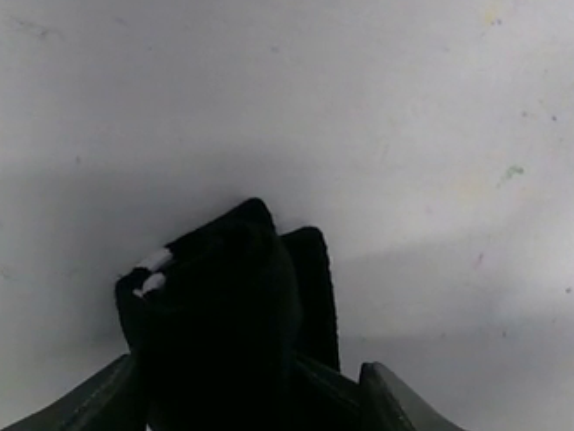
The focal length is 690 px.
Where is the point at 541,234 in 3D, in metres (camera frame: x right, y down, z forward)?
(0.088, 0.007, 0.237)

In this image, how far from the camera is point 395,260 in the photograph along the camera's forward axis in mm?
211

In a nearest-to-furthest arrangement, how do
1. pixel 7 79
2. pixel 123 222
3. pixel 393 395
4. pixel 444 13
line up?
1. pixel 393 395
2. pixel 7 79
3. pixel 123 222
4. pixel 444 13

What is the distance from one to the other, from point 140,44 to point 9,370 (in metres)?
0.086

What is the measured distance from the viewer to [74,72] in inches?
5.92

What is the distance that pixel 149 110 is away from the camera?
0.161m

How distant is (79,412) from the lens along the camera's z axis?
0.342 feet

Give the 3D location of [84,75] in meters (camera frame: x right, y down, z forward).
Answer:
(-0.044, -0.030, 0.152)

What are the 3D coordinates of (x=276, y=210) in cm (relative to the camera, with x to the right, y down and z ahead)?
(-0.3, -0.1, 18.6)

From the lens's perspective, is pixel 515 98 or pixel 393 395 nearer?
pixel 393 395

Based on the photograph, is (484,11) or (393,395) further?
(484,11)

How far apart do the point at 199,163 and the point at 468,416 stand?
15.4 centimetres

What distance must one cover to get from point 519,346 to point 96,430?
0.624 feet

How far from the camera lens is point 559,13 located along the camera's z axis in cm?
20.5

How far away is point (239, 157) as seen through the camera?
0.575 ft

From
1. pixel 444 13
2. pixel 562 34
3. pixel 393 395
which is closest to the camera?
pixel 393 395

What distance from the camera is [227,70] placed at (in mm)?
166

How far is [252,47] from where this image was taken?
0.167 metres

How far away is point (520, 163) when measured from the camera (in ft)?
0.721

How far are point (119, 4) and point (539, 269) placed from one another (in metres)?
0.169

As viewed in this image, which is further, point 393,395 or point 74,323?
point 74,323

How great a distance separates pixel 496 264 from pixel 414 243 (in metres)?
0.038

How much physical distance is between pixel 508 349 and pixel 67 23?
0.189 m
